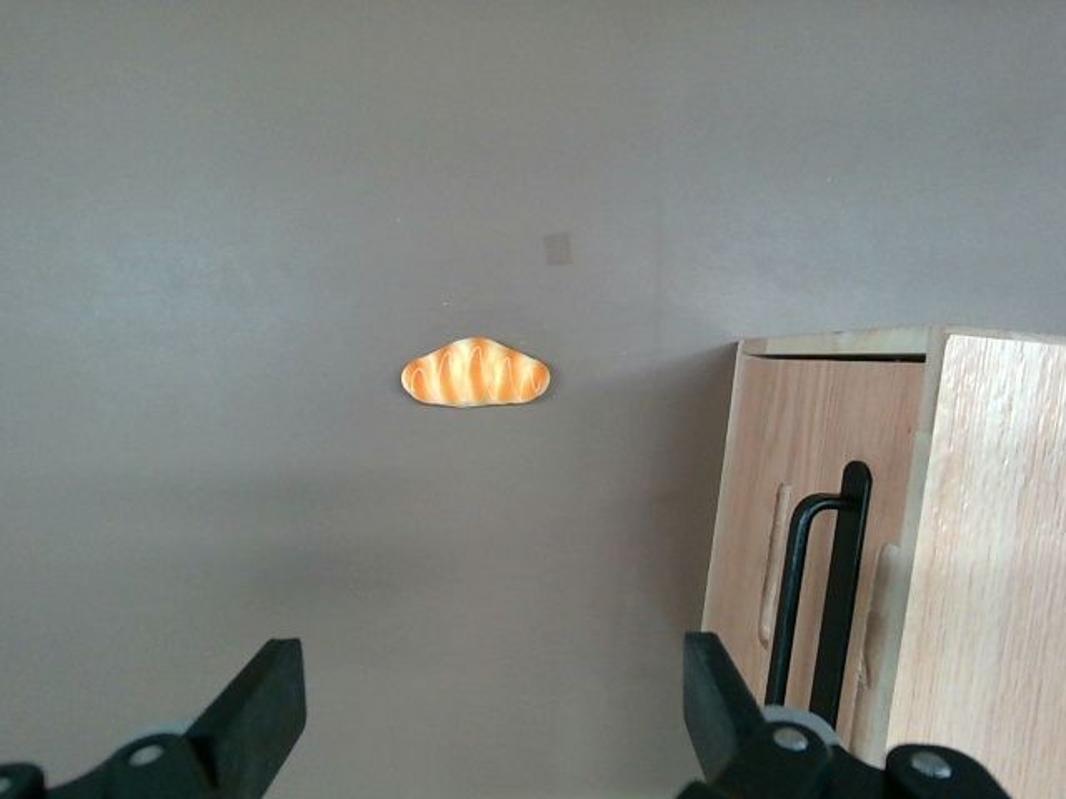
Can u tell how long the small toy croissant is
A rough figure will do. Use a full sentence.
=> The overall length of the small toy croissant works out to 14 cm.
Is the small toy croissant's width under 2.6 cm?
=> Nope.
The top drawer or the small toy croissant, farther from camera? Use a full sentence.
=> Depth comparison of the top drawer and the small toy croissant: the farther is the small toy croissant.
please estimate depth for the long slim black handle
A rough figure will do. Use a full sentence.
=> The camera is separated from the long slim black handle by 40 cm.
